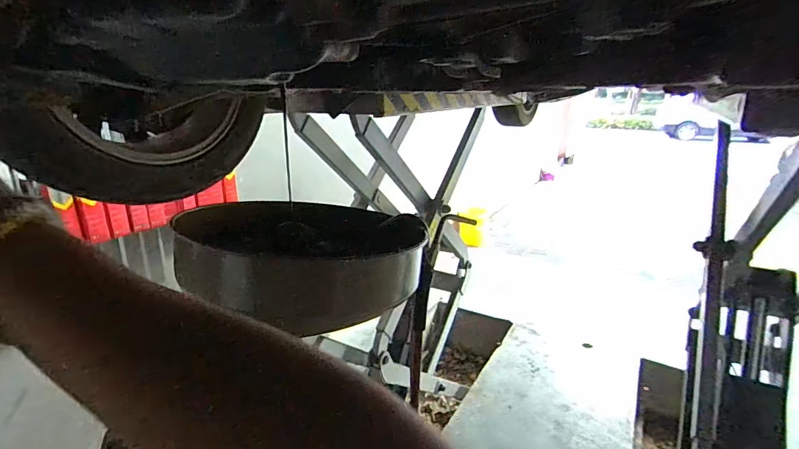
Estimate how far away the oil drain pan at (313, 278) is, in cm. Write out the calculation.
Edges: (172, 261), (421, 271)
Real size ≈ 45.0 cm
Size in the image = √((421 − 172)² + (271 − 261)²) = 249 px
Focal length ≈ 420 px
Depth = focal length × real size / size in the image = 420 × 45.0 / 249 = 75.9 cm
